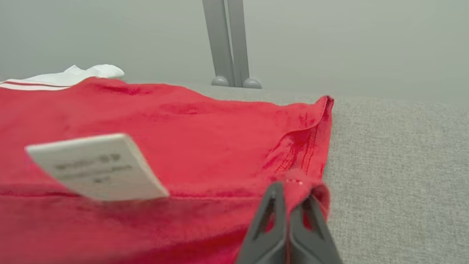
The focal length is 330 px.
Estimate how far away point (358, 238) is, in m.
0.20
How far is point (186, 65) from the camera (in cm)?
70.8
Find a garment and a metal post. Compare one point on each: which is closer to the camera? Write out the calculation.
Garment: pixel (54, 226), depth ≈ 17.7 cm
Metal post: pixel (221, 1), depth ≈ 60.3 cm
Comparison: 17.7 < 60.3
Answer: garment
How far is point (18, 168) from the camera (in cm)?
24.1
